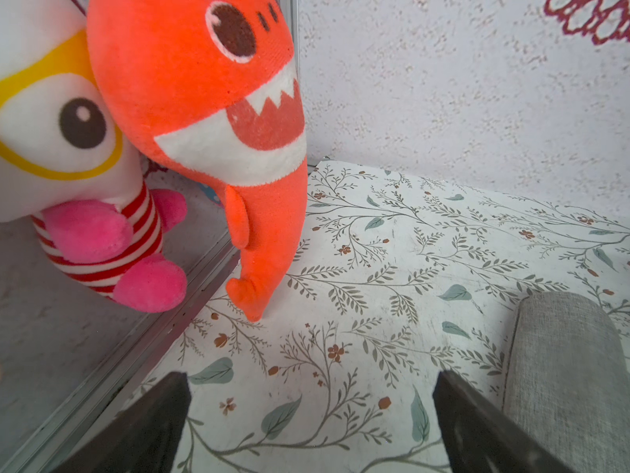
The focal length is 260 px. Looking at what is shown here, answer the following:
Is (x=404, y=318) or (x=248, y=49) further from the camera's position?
(x=404, y=318)

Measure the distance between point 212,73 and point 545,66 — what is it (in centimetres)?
39.0

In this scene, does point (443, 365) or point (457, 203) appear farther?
point (457, 203)

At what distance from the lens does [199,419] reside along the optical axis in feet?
0.586

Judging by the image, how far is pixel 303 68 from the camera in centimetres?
41.6

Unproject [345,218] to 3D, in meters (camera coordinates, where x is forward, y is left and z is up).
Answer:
(0.339, -0.038, 0.021)

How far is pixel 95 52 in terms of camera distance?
108 millimetres

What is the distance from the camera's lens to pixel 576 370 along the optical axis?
0.543 feet

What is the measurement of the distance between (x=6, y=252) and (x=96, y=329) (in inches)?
3.42

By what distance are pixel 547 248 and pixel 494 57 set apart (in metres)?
0.224

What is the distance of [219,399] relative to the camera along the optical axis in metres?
0.188

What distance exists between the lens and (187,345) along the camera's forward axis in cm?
21.5

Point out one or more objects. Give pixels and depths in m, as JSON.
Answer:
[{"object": "grey fabric pouch", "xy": [567, 369], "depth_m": 0.167}, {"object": "floral table", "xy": [408, 253], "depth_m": 0.294}, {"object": "orange shark plush", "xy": [203, 103], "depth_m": 0.117}]

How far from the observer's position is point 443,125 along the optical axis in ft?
1.257

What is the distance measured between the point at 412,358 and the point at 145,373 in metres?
0.204

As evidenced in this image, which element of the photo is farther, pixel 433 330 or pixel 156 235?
pixel 433 330

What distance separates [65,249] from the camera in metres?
0.133

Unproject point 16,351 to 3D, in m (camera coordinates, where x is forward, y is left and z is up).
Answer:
(0.189, 0.211, -0.076)
